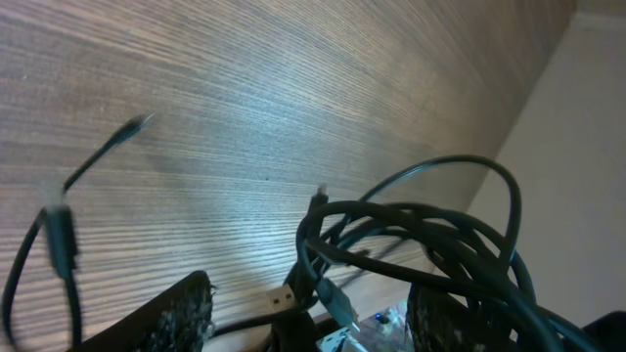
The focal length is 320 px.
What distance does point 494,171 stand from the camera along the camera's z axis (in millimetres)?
792

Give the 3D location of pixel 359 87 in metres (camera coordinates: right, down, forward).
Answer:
(0.049, -0.097, 0.343)

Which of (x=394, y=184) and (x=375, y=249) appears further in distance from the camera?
(x=375, y=249)

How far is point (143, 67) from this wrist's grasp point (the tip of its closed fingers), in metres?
0.183

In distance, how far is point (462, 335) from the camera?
0.063 m

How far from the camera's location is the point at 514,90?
2.158 ft

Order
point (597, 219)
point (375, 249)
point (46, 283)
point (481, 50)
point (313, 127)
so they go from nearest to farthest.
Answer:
1. point (46, 283)
2. point (313, 127)
3. point (481, 50)
4. point (375, 249)
5. point (597, 219)

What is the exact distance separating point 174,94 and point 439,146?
44.8cm

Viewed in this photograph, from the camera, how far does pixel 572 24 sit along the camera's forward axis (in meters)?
0.700

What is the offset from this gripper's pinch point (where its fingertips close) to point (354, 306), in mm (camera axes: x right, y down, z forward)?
(80, 218, 520)

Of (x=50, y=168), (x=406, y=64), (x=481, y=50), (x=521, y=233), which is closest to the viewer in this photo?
(x=50, y=168)

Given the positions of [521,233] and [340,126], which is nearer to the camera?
[340,126]

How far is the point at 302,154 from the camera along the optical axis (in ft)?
1.087

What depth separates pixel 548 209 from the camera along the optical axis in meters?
0.713

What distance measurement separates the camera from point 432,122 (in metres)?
0.488

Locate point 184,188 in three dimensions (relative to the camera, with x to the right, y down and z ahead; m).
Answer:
(-0.105, 0.009, 0.258)

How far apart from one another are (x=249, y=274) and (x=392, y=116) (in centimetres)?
26.2

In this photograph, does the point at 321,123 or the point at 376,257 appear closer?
the point at 321,123

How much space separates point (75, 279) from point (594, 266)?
882 mm

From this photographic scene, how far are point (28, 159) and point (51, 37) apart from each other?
71mm

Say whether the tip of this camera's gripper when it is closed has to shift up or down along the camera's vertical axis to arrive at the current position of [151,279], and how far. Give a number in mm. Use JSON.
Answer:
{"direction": "down", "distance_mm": 56}

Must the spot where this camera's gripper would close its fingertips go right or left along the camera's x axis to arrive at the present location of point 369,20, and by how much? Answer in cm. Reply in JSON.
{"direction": "right", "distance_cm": 5.5}

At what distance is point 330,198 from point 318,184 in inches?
1.44

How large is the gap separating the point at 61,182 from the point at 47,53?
0.256ft

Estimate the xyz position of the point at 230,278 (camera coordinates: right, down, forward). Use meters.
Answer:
(-0.091, 0.110, 0.344)

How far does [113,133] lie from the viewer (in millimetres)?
206

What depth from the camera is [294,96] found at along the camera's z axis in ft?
0.955
